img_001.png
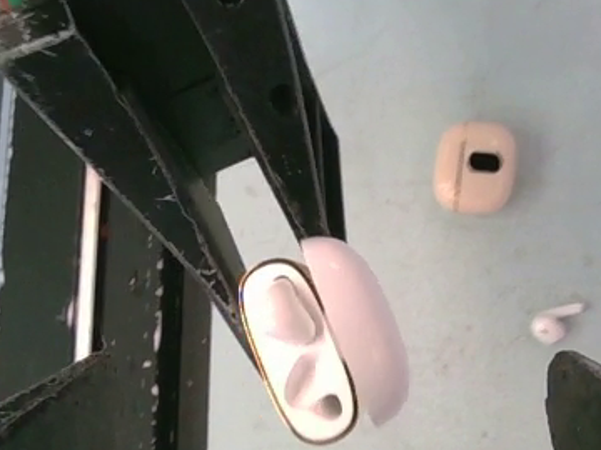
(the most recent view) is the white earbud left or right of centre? right
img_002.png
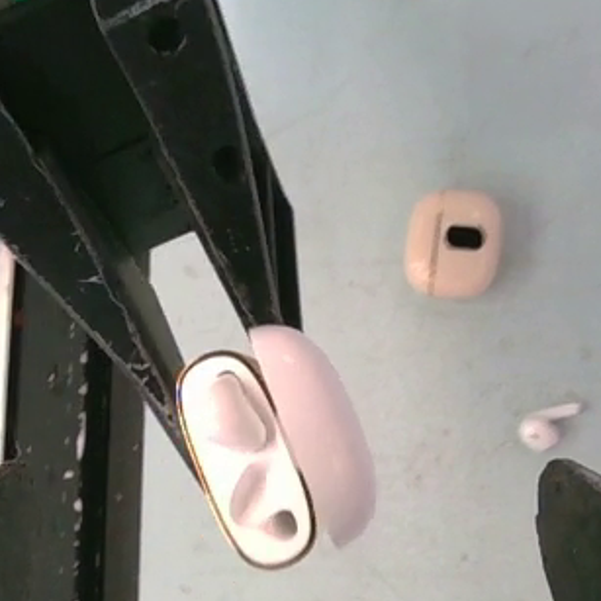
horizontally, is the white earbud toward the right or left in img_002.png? right
